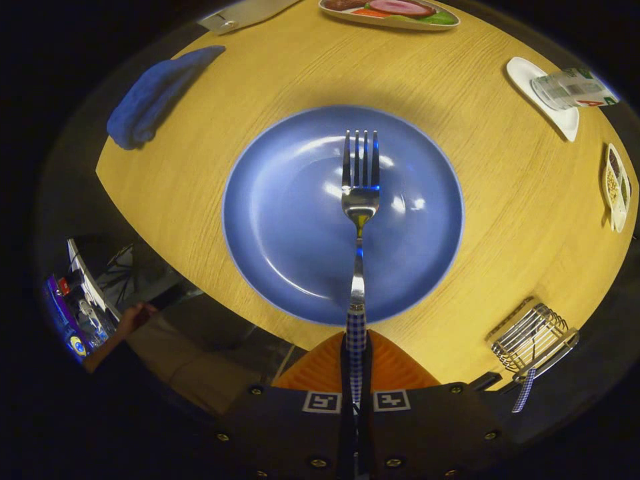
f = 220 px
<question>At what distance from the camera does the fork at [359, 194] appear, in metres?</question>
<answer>0.15 metres</answer>
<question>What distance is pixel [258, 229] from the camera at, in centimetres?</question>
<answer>20 centimetres</answer>
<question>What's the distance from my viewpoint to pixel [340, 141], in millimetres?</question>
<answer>158 millimetres</answer>
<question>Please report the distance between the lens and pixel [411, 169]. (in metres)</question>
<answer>0.15 metres</answer>
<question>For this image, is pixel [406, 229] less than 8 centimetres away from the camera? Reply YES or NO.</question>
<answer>NO</answer>
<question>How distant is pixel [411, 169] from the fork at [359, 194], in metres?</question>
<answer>0.05 metres</answer>
